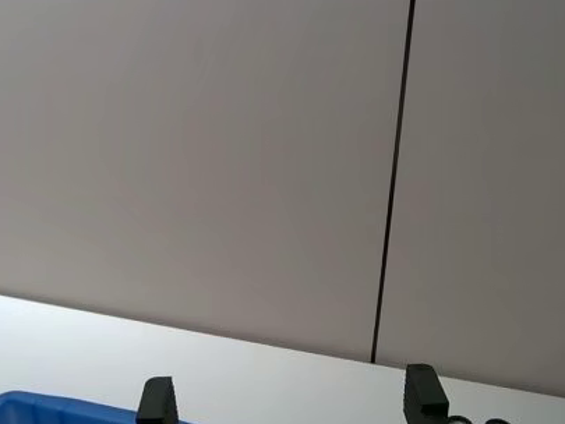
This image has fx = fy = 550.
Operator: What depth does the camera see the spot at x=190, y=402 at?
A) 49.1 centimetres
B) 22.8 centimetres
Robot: A)
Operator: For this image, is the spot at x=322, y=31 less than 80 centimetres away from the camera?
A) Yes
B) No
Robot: A)
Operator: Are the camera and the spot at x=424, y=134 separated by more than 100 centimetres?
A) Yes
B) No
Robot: B)
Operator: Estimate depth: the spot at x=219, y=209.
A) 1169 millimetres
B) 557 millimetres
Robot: B)
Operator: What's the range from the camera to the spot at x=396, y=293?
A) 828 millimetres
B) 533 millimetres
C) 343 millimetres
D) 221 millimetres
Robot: B)
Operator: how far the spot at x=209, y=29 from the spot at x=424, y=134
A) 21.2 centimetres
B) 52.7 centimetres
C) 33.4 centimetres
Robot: A)
